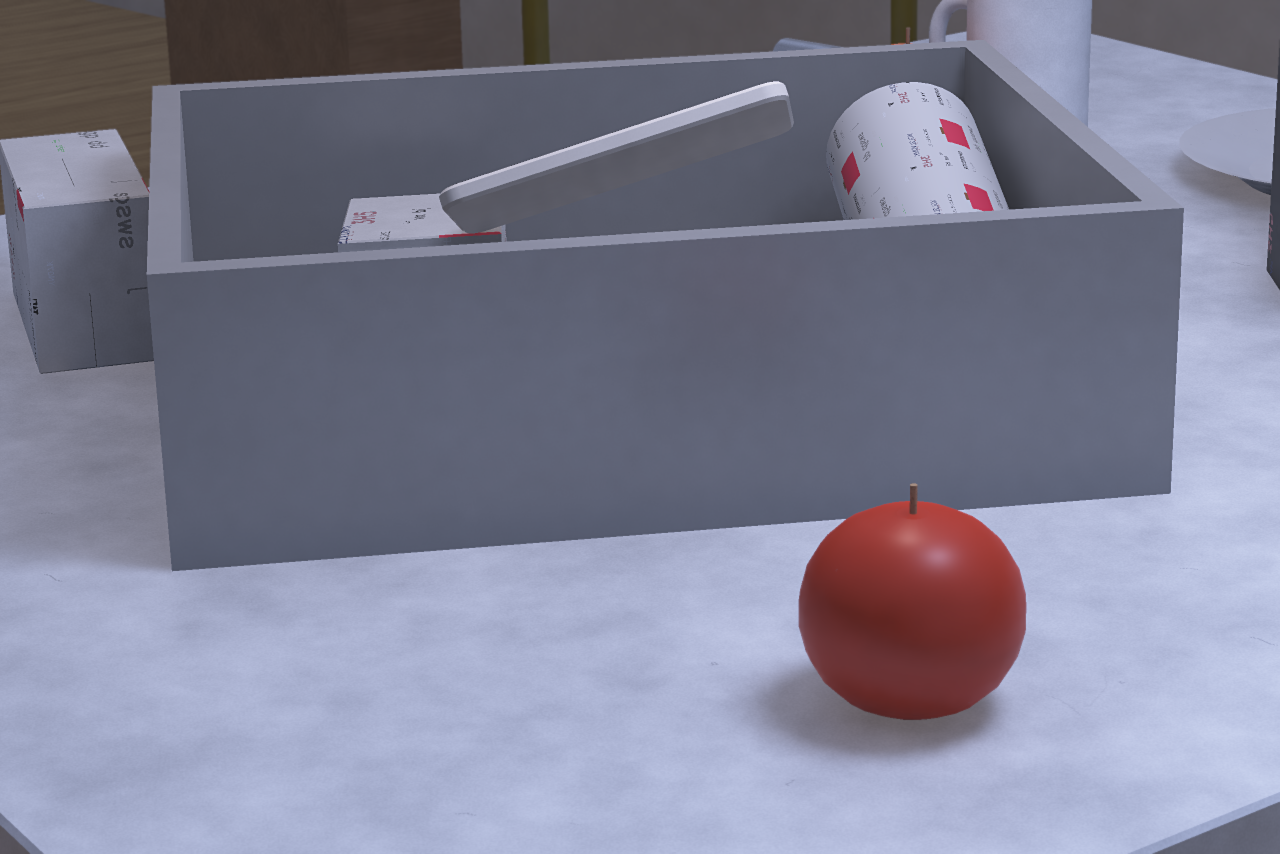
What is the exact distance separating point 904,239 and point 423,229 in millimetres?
241

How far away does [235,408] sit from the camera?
1.095m

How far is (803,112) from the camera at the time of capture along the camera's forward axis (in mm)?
1389

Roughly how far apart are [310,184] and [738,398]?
326 mm

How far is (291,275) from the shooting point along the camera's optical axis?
1080mm

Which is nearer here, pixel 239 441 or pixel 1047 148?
pixel 239 441

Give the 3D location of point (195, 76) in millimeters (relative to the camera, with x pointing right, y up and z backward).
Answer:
(-644, 508, -4180)

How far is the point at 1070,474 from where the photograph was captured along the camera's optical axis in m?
1.157

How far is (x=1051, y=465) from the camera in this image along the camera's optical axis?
1.155m

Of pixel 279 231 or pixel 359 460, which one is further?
pixel 279 231

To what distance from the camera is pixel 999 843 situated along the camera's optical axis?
89.8 cm

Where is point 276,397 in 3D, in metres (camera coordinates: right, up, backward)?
(-0.138, 0.011, -1.096)

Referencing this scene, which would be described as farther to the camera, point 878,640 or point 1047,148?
point 1047,148

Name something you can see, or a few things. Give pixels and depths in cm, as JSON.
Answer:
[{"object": "box", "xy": [78, 249], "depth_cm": 131.9}]

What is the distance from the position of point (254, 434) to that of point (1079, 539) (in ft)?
1.056

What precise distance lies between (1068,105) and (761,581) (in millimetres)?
644

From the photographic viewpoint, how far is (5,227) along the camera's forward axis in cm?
156.2

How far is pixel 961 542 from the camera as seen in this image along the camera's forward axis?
95.3cm
